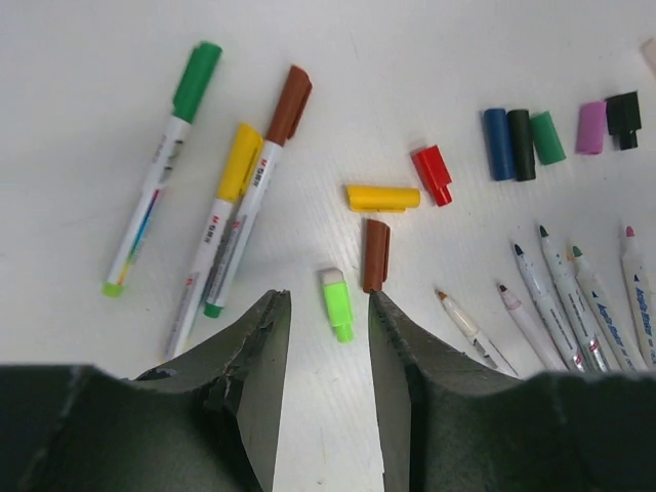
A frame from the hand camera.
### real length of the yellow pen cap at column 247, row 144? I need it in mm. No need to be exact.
40 mm, roughly.

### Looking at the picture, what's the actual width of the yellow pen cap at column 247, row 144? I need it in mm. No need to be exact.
Looks like 14 mm.

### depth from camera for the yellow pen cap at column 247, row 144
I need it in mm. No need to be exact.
210 mm, roughly.

